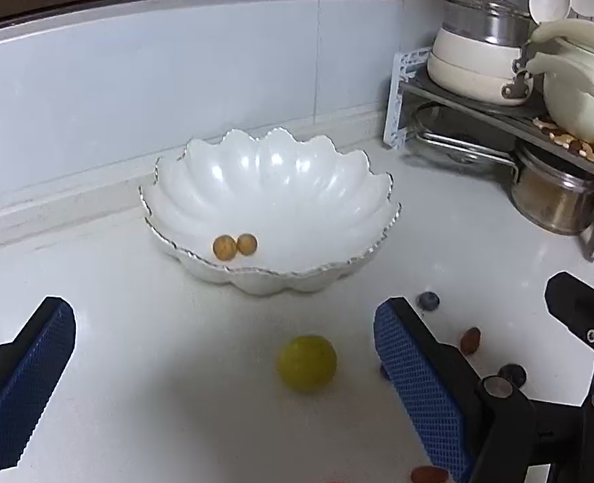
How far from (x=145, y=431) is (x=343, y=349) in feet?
0.611

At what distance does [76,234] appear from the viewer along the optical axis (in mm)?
468

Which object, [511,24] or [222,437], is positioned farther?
[511,24]

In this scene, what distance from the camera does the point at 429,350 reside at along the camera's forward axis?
3.65 inches

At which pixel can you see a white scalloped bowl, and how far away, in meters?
(270,196), 0.548 meters

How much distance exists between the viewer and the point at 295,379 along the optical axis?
12.53 inches

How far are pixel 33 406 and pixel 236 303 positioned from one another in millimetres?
338

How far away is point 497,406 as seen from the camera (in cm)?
7.5

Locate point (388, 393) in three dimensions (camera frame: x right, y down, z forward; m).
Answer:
(0.082, 0.132, 0.341)

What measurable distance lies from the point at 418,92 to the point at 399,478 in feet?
1.699

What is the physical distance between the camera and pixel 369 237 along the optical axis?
1.464ft

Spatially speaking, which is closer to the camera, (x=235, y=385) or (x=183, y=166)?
(x=235, y=385)

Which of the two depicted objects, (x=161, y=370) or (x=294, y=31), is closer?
(x=161, y=370)

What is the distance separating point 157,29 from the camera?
1.381 feet

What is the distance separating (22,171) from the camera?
1.376 ft

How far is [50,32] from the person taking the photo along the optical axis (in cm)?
35.0

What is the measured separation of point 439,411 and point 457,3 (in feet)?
1.924

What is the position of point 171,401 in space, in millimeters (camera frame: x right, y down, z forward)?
(-99, 135, 317)
